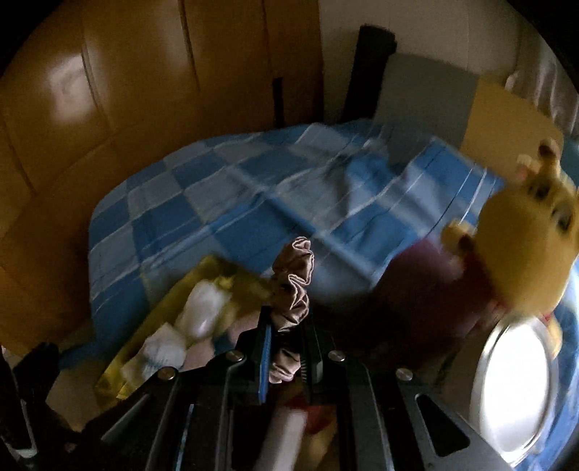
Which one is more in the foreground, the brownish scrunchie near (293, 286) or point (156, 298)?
the brownish scrunchie near (293, 286)

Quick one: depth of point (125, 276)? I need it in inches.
13.5 inches

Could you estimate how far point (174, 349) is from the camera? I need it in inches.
8.3 inches

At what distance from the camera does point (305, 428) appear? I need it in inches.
6.5 inches

